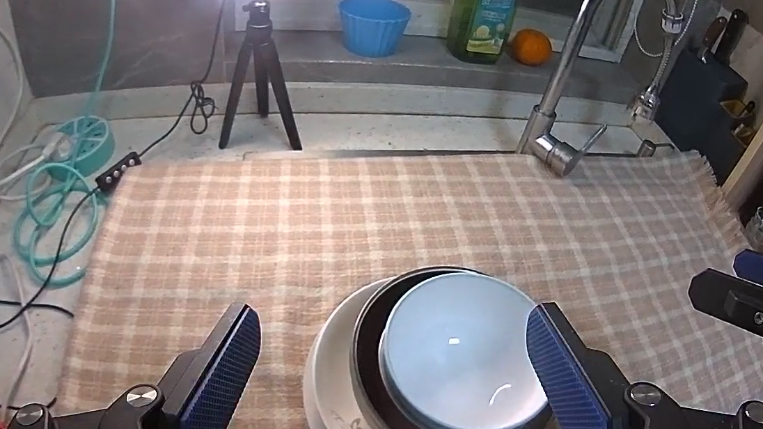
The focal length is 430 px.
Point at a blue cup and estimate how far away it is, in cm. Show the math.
Location: (374, 25)
Endpoints: (341, 24), (405, 30)
Apparent span = sqrt((405 - 341)^2 + (30 - 24)^2) = 64 px
True span ≈ 9.5 cm
Distance = focal length * true span / apparent span = 430 * 9.5 / 64 = 63.8 cm
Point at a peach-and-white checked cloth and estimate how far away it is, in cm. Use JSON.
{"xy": [402, 218], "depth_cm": 46.9}
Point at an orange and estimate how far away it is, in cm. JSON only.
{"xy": [532, 45], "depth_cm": 67.4}
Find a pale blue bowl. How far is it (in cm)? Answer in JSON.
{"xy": [465, 359], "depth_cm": 24.4}
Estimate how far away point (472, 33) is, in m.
0.626
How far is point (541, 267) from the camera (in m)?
0.450
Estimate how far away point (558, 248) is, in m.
0.473
